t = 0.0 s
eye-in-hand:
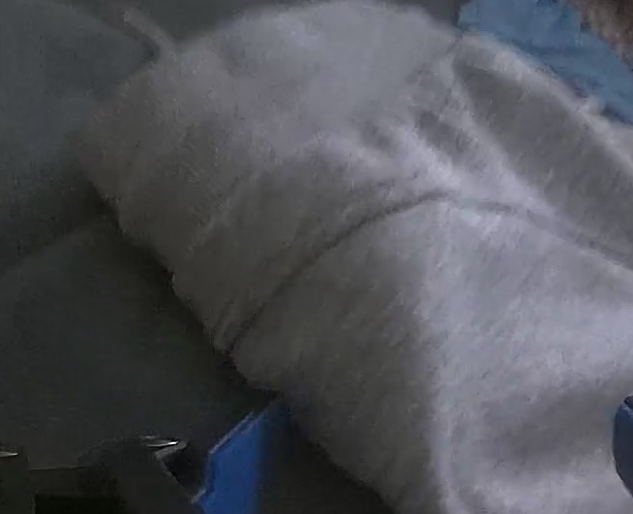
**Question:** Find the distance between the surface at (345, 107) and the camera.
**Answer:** About 19 centimeters

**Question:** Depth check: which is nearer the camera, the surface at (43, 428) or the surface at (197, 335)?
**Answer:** The surface at (43, 428)

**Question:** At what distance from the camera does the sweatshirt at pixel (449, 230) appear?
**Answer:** About 18 centimeters

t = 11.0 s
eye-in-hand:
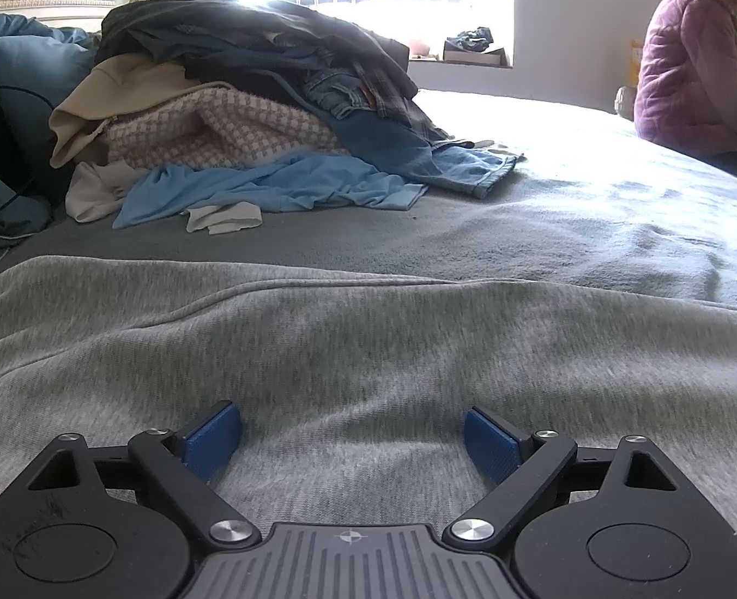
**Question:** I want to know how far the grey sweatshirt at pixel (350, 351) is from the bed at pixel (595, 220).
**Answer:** About 27 centimeters

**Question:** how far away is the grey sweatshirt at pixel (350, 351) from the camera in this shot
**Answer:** About 16 centimeters

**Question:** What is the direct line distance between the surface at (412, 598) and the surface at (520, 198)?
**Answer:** About 39 centimeters

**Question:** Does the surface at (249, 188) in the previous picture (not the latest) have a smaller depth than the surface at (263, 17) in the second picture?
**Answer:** Yes

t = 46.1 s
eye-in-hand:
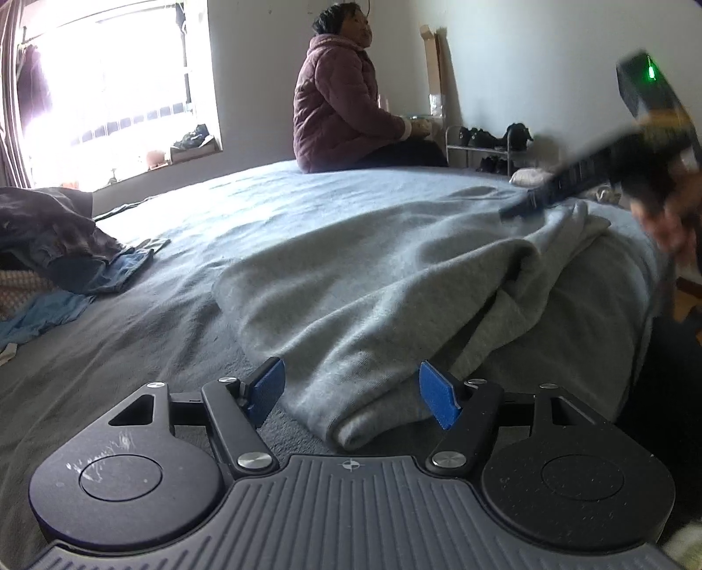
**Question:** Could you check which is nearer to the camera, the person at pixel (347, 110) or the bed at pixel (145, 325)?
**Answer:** The bed

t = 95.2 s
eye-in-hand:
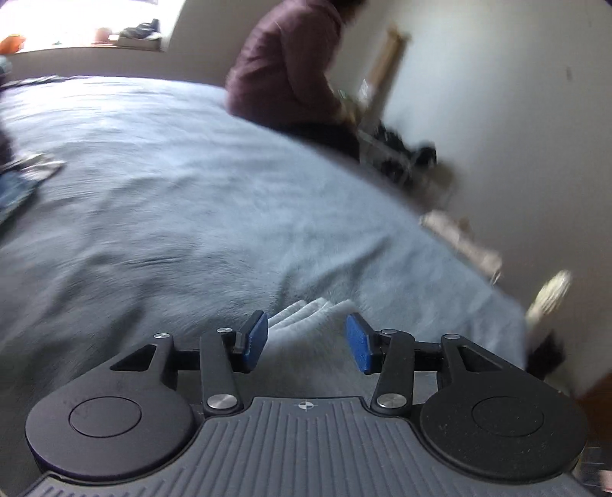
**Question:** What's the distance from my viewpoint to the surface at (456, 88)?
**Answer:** About 146 centimeters

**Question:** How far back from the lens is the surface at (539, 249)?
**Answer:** About 122 centimeters

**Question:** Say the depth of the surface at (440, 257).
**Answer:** About 56 centimeters

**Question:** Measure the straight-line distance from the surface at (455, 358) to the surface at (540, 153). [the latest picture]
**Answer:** About 176 centimeters

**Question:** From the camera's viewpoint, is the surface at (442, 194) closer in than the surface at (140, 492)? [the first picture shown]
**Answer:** No

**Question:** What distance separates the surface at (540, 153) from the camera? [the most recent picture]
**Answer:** About 114 centimeters

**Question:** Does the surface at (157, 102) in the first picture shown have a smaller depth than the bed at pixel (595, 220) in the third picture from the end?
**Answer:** Yes

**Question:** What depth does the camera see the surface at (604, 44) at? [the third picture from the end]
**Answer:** About 166 centimeters

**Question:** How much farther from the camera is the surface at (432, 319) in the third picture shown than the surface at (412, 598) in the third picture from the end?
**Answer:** 15 centimeters

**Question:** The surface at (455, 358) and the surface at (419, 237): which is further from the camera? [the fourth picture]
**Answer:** The surface at (419, 237)

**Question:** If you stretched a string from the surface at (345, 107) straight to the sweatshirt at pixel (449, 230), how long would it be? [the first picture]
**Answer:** About 4 centimeters

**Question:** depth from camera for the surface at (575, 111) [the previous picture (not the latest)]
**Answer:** About 119 centimeters

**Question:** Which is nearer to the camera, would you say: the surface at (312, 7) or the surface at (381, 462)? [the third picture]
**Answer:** The surface at (381, 462)

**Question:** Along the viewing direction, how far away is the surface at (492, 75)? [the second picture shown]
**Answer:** About 192 centimeters

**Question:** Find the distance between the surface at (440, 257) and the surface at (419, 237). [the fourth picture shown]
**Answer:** About 7 centimeters

